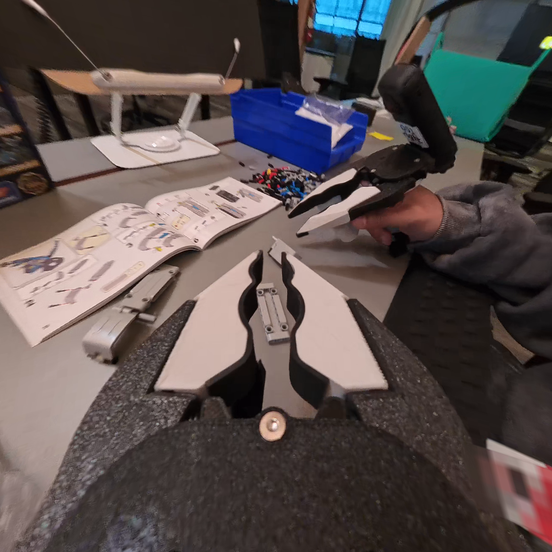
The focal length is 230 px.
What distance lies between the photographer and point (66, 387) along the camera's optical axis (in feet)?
0.592

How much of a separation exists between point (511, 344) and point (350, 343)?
0.360 metres

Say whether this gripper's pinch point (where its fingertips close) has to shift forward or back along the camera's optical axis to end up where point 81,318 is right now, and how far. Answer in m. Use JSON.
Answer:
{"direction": "forward", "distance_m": 0.067}

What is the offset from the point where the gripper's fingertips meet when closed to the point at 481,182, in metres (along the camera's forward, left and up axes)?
(0.129, -0.250, 0.099)

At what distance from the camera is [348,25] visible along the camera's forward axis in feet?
16.123

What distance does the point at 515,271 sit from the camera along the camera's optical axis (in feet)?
0.881

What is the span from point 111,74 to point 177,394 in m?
0.458

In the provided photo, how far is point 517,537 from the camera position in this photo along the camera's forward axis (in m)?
0.041

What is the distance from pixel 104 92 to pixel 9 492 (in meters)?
0.456

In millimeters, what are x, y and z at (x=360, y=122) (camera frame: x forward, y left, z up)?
(598, -217, 397)

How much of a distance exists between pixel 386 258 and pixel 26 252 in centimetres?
46.0

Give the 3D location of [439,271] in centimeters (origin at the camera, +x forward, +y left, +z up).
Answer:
(31.7, -22.4, 0.6)

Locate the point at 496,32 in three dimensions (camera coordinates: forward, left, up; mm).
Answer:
(4867, -4638, 5109)

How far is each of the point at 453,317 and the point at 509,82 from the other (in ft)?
4.209

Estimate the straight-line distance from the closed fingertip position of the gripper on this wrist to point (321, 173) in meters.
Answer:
0.451

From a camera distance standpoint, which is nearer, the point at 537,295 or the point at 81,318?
the point at 81,318

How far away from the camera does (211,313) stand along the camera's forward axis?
8.7 centimetres

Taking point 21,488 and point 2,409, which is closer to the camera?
point 21,488

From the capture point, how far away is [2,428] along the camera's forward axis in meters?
0.159

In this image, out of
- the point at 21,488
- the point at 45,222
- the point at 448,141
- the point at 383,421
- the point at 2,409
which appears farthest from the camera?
the point at 45,222

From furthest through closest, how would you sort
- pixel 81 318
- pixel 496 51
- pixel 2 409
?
pixel 496 51, pixel 81 318, pixel 2 409

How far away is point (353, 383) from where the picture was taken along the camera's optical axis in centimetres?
6.4

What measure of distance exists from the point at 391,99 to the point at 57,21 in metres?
0.416

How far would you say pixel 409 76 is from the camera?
0.199 m

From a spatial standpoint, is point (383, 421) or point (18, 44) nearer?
point (383, 421)

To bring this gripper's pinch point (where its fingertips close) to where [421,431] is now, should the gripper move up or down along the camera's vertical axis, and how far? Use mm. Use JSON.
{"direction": "down", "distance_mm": 51}

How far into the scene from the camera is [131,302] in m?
0.221
